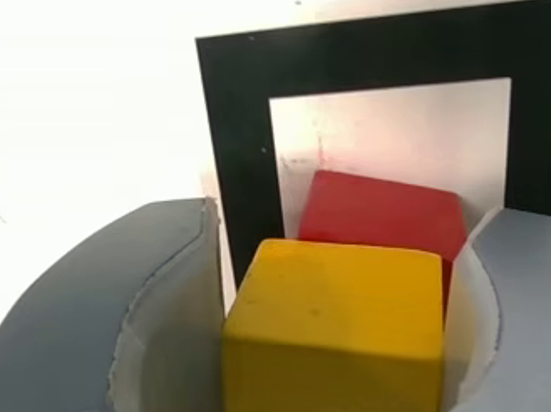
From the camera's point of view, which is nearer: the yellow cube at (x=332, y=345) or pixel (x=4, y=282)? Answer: Closer: the yellow cube at (x=332, y=345)
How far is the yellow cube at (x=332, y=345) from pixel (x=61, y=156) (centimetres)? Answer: Approximately 12.0 cm.
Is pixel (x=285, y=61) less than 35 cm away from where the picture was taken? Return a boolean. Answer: True
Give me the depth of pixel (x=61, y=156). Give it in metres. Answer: Approximately 0.199 m.
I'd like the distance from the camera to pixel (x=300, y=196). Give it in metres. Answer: 0.193 m.
